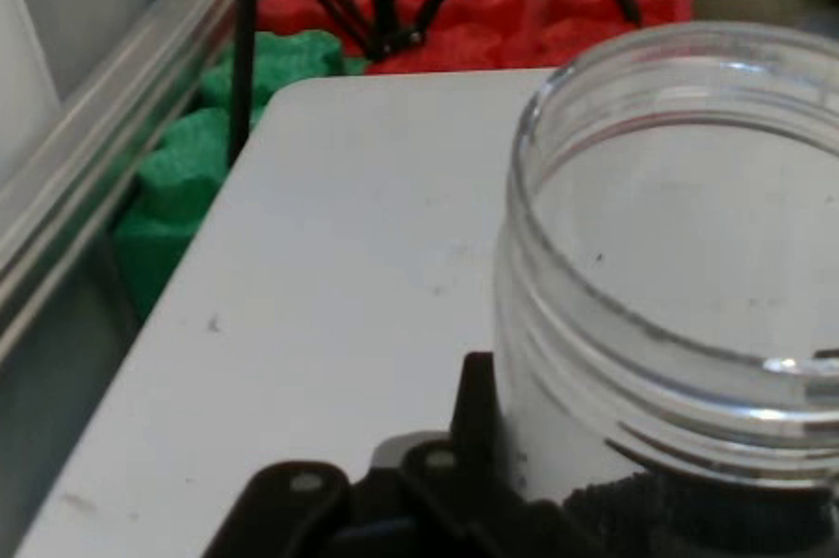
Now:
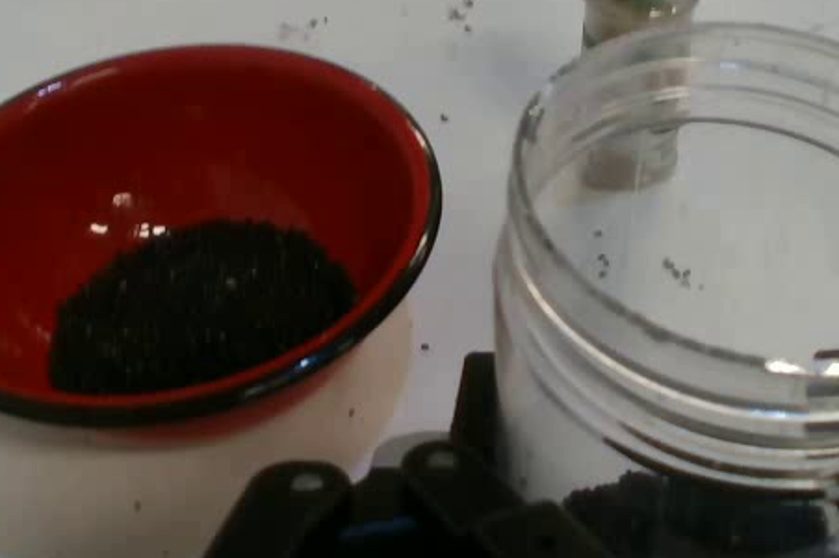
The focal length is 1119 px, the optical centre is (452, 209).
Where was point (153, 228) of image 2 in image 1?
out of view
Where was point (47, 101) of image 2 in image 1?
out of view
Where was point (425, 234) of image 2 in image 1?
out of view
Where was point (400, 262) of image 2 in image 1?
out of view
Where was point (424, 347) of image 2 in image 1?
out of view
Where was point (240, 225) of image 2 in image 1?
out of view
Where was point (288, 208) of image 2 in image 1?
out of view
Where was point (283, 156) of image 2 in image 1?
out of view
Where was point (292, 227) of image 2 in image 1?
out of view
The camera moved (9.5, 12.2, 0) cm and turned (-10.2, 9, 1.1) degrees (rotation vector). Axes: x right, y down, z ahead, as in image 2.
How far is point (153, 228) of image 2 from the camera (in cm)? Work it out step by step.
Match in image 1: out of view, so can't triangulate
Depth by eye ≈ 38.7 cm
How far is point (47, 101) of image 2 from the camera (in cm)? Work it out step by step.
Match in image 1: out of view, so can't triangulate
Depth by eye ≈ 36.2 cm
